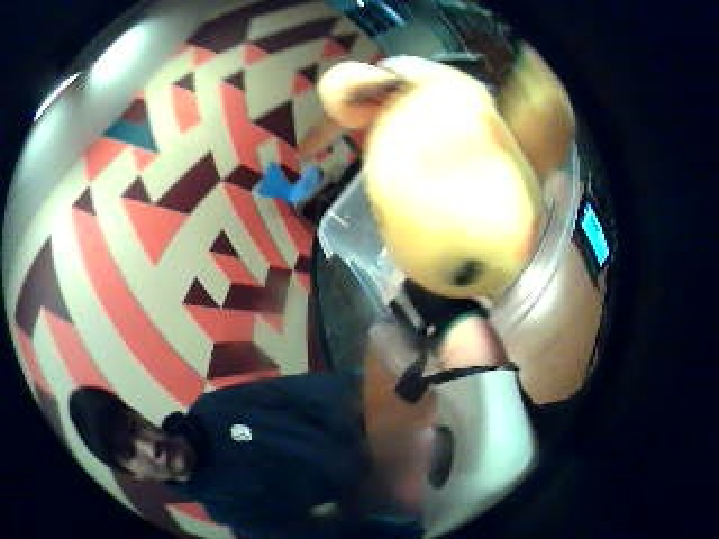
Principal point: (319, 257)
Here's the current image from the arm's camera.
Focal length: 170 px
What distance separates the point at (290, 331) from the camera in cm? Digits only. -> 157.5
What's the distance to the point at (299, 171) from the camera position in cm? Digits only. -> 218.1
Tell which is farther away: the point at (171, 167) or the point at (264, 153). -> point at (264, 153)
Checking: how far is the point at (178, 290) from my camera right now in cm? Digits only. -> 96.3
